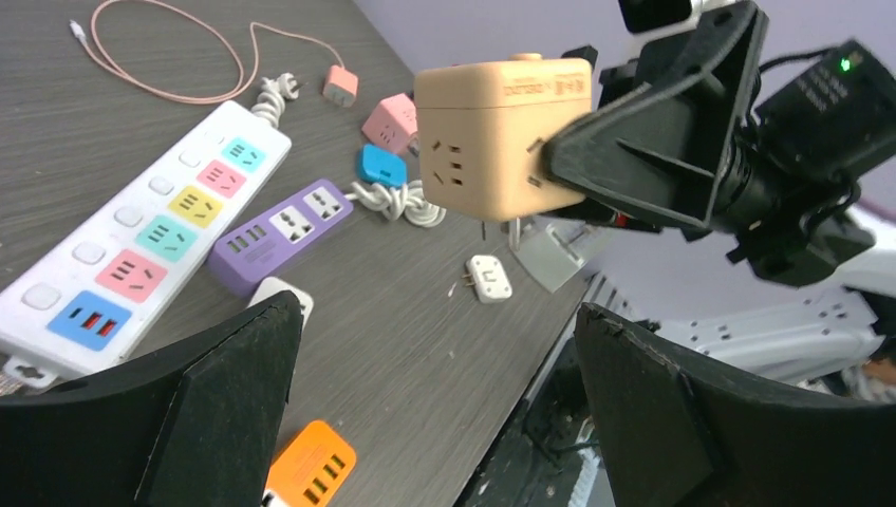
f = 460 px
From the camera's view, which side of the gripper is the purple strip on, left or right?

left

To put the purple strip dead centre, is aiming the camera a bit more to the right the correct fix?

no

Is `depth(the purple strip) - depth(the cube at (x=491, y=138))` positive or negative?

positive

